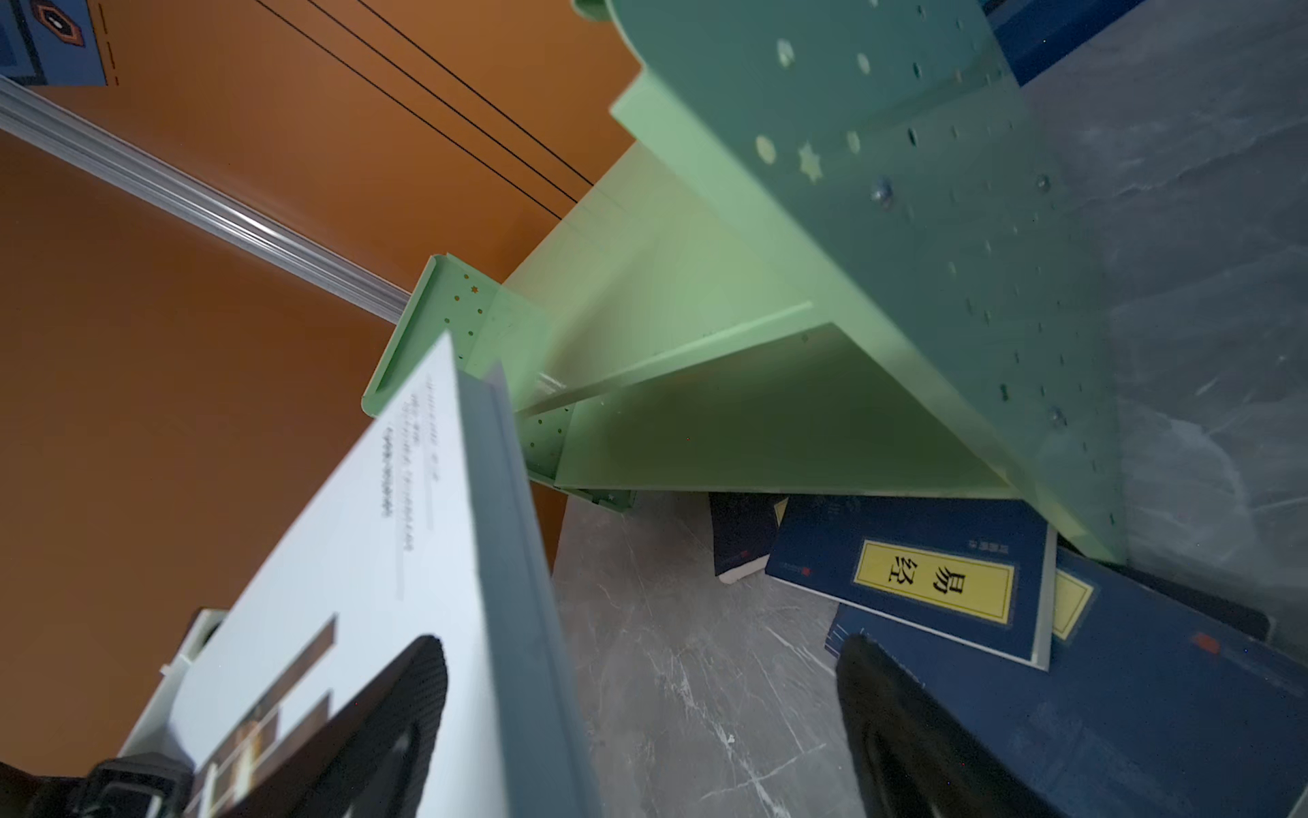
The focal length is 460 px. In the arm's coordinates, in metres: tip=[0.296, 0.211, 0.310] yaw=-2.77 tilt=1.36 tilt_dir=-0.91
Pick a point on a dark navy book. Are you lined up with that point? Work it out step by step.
Dark navy book: pixel (1160, 722)
Going straight down, the gripper lands at: (1089, 765)
Error right in the picture ~ 0.034 m
Error up in the picture ~ 0.011 m
Picture right, in the arm's axes = (cos(yaw), sin(yaw)) = (cos(-2.77), sin(-2.77)) = (-0.932, -0.363)
Picture up, in the arm's axes = (-sin(yaw), cos(yaw)) = (0.363, -0.932)
Move = error right * picture right + error up * picture up = 0.034 * (-0.932, -0.363) + 0.011 * (0.363, -0.932) = (-0.028, -0.023) m
Target = tip + move = (0.296, 0.211) + (-0.028, -0.023) = (0.268, 0.188) m
Distance to move = sqrt((-0.028)**2 + (-0.023)**2) = 0.036 m
Lined up (within 0.02 m)? 0.036 >= 0.02, so no
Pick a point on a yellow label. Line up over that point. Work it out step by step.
Yellow label: pixel (960, 583)
Going straight down, the gripper lands at: (1089, 765)
Error right in the picture ~ -0.012 m
Error up in the picture ~ 0.081 m
Picture right, in the arm's axes = (cos(yaw), sin(yaw)) = (cos(-2.77), sin(-2.77)) = (-0.932, -0.363)
Picture up, in the arm's axes = (-sin(yaw), cos(yaw)) = (0.363, -0.932)
Move = error right * picture right + error up * picture up = -0.012 * (-0.932, -0.363) + 0.081 * (0.363, -0.932) = (0.041, -0.071) m
Target = tip + move = (0.296, 0.211) + (0.041, -0.071) = (0.337, 0.140) m
Distance to move = sqrt(0.041**2 + (-0.071)**2) = 0.082 m
Lined up to begin with (within 0.02 m)? 0.082 >= 0.02, so no
